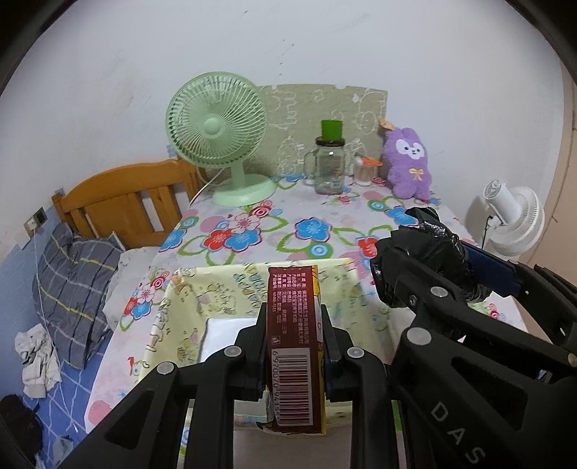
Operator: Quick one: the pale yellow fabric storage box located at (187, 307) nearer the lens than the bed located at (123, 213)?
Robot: Yes
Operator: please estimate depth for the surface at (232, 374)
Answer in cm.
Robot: 7cm
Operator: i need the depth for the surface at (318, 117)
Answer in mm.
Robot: 539mm
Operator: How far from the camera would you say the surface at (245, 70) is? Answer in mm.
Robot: 444mm
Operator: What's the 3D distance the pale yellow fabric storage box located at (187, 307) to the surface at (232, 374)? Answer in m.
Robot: 0.18m
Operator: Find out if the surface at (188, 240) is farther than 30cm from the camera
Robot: Yes
